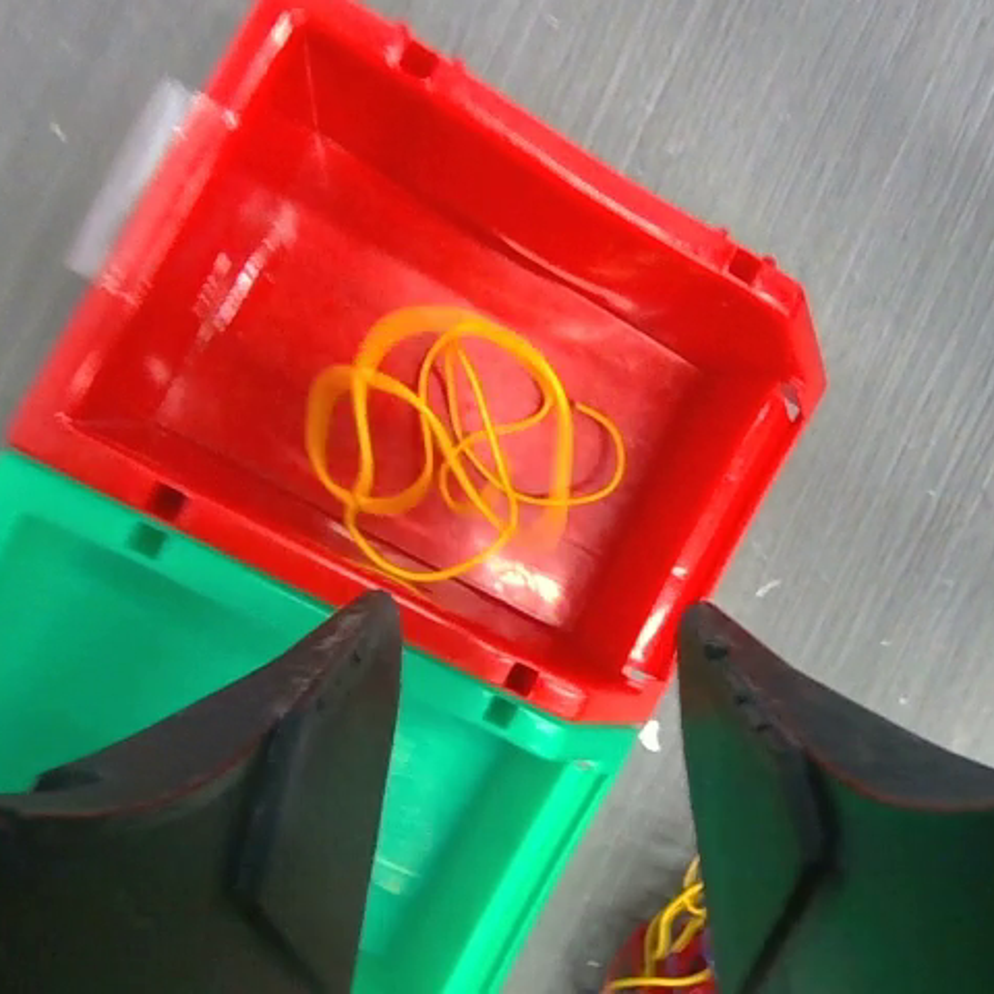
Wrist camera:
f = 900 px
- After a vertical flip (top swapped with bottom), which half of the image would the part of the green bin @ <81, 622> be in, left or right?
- left
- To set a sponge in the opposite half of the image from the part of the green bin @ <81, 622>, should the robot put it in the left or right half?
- right
